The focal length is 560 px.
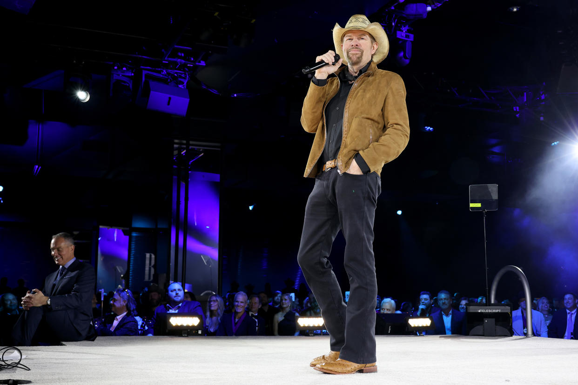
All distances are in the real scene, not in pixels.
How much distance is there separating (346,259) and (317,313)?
21.5 feet

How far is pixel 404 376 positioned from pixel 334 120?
1056 millimetres

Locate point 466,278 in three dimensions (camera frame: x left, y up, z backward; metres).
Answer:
(-5.00, -2.42, -15.91)

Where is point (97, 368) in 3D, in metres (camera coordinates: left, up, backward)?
(0.79, -0.73, -2.32)

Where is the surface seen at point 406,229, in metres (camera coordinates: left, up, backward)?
(-3.34, -1.05, -15.98)

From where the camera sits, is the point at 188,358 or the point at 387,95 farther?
the point at 188,358

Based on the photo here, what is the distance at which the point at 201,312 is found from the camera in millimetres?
7055

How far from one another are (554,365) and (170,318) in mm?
3832

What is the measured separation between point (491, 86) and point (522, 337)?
6438mm

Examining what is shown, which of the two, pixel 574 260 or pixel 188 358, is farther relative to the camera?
pixel 574 260

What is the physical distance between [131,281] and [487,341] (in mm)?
11694

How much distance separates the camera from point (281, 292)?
13.3 m

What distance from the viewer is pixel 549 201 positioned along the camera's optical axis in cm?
1412

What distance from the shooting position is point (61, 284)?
4230mm

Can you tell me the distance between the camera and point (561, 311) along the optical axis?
8.42 metres

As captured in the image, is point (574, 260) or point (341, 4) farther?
point (574, 260)

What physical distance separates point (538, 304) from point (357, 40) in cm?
893

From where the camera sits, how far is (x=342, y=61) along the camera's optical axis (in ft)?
7.95

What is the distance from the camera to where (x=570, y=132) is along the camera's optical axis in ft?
36.1

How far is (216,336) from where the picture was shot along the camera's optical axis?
497 centimetres

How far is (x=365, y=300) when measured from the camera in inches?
84.4

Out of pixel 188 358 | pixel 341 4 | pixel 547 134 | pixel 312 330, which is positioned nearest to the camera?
pixel 188 358

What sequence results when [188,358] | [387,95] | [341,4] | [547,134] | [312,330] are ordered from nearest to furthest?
[387,95]
[188,358]
[312,330]
[341,4]
[547,134]
